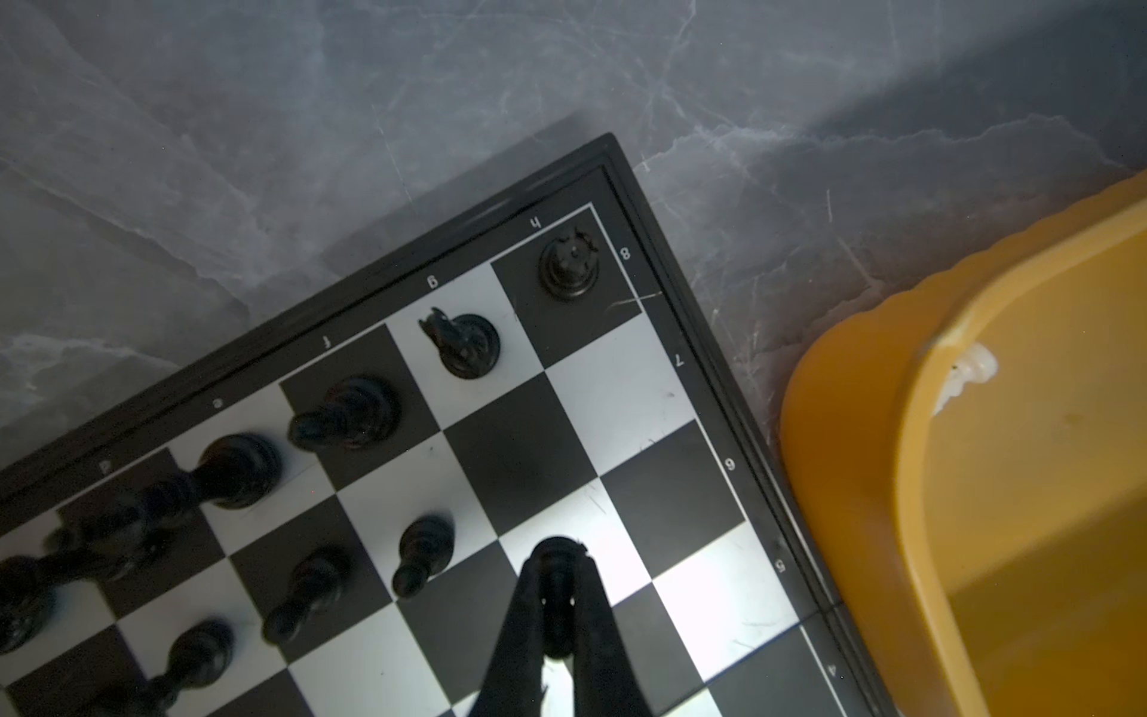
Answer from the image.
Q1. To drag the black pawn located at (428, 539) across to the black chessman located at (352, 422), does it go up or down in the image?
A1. up

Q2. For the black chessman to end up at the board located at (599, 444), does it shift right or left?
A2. right

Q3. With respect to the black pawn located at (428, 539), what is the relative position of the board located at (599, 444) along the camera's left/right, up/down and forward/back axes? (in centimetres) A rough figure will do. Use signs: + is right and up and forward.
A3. [5, 2, 1]

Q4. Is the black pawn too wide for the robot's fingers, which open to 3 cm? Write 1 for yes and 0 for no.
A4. 0

